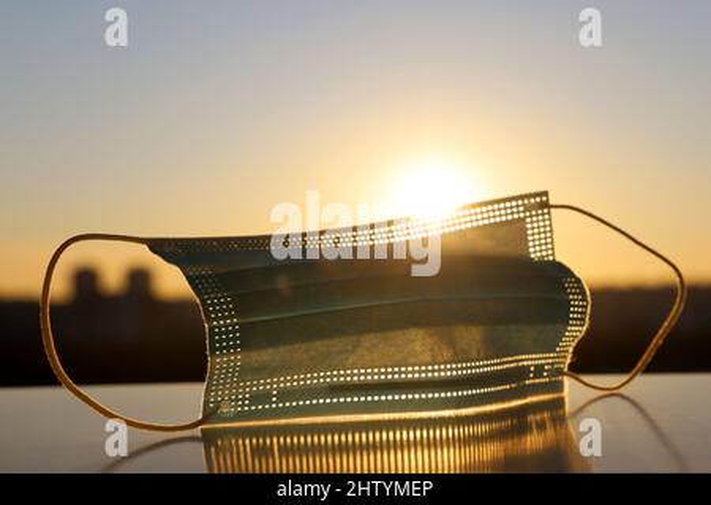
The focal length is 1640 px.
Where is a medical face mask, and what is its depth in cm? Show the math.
Pixel: (383, 316)
Endpoints: (46, 340), (681, 297)
Apparent size = √((681 − 46)² + (340 − 297)²) = 636 px
Actual size ≈ 28.1 cm
Distance = focal length × actual size / apparent size = 1640 × 28.1 / 636 = 72.5 cm
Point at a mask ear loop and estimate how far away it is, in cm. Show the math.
Pixel: (54, 351)
Endpoints: (52, 254), (133, 426)
Apparent size = √((133 − 52)² + (426 − 254)²) = 190 px
Actual size ≈ 8.3 cm
Distance = focal length × actual size / apparent size = 1640 × 8.3 / 190 = 71.6 cm
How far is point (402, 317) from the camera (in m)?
0.724
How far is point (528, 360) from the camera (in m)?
0.756
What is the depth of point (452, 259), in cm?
73.5
